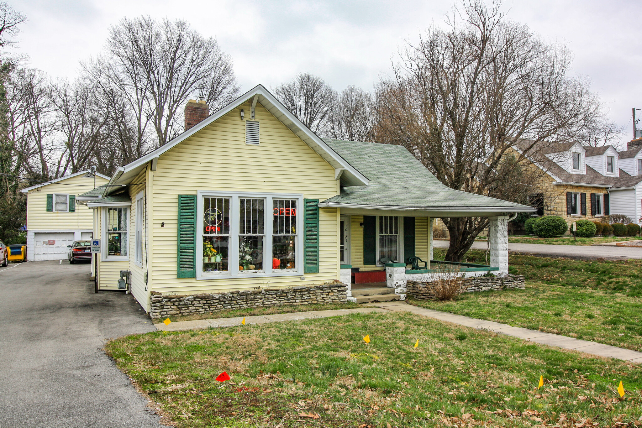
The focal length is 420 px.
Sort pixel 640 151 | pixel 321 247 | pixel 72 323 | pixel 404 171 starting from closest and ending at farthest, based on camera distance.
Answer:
pixel 72 323
pixel 321 247
pixel 404 171
pixel 640 151

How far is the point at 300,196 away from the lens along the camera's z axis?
10.9 metres

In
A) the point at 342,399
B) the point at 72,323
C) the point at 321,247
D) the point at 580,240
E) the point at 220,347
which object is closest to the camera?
the point at 342,399

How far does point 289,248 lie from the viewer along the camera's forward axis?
1091 cm

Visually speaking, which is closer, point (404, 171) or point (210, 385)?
point (210, 385)

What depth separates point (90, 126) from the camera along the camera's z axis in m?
35.3

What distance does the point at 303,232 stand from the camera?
35.8ft

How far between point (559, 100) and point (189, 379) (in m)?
17.5

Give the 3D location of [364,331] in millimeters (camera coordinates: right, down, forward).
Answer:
(813, 2209, 7906)

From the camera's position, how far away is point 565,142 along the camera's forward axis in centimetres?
1842

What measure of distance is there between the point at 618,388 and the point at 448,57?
52.3 ft

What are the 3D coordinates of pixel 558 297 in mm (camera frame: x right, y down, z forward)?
(6785, 2378, 11977)

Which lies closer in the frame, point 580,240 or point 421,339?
point 421,339

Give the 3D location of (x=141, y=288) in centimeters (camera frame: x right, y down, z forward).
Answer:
(-454, 188, 1062)

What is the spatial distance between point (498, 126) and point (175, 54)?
23.4 metres

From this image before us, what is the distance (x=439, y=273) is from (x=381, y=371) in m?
6.93

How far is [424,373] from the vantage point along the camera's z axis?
5527mm

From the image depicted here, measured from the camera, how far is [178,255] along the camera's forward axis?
376 inches

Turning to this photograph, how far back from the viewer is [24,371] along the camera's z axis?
5777 mm

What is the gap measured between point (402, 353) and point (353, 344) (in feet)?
2.88

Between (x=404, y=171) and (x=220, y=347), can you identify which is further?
(x=404, y=171)

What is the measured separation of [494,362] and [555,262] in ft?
43.1

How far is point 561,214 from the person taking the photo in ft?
93.7
